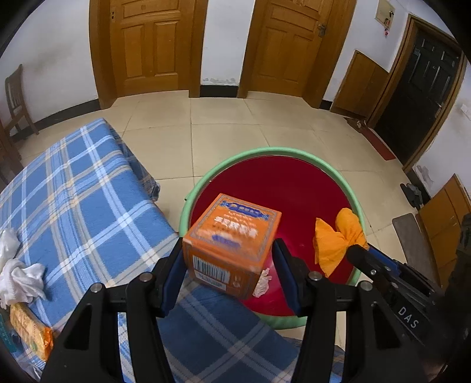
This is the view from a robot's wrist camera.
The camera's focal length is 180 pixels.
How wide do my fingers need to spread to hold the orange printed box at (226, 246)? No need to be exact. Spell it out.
four centimetres
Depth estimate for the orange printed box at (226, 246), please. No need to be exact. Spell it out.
nine centimetres
